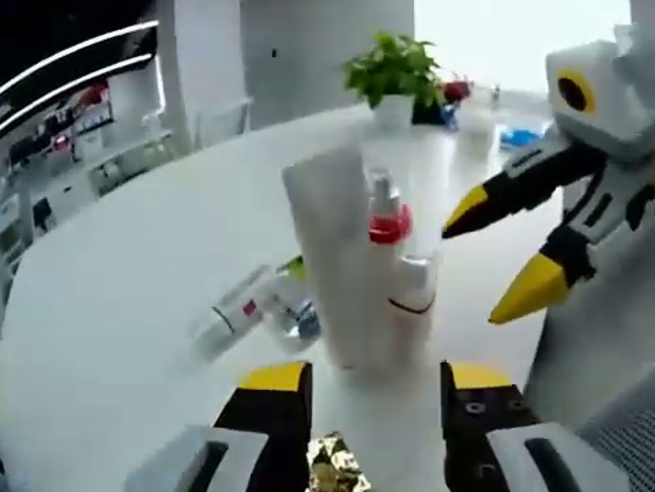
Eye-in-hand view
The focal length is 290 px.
Say the depth of the gold foil packet at 338,483.
(A) 21.9 cm
(B) 15.2 cm
-> B
How far is the red collar at 388,226 from where the picture was taken?
(A) 18.1 cm
(B) 30.3 cm
-> A
Depth to the potted plant at 392,71, please.
(A) 48.2 cm
(B) 79.5 cm
-> B
Give the depth of the tall white tube at 326,246 relative to the camera.
(A) 14.0 cm
(B) 24.2 cm
(C) 41.6 cm
(D) 8.2 cm
-> A
Need depth of point 580,83 from the camera.
(A) 14.0 cm
(B) 8.9 cm
-> B
Is point 582,409 farther from the camera than point 313,98, or is it the other way around?
(A) point 313,98
(B) point 582,409
-> A
Depth reading at point 414,213?
(A) 88.7 cm
(B) 44.3 cm
(C) 62.7 cm
(D) 31.3 cm
-> B
